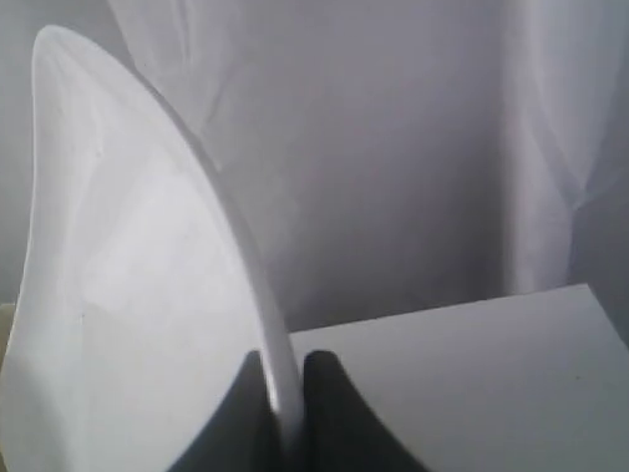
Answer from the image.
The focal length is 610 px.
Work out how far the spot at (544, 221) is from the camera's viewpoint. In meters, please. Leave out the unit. 0.485
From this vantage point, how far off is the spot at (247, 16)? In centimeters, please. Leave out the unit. 36.3
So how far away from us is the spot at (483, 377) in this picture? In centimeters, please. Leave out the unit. 44.1
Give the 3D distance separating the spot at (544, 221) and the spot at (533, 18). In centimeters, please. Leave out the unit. 16.9
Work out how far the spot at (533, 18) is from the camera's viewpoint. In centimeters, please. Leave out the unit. 37.5
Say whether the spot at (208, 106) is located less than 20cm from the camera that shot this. no
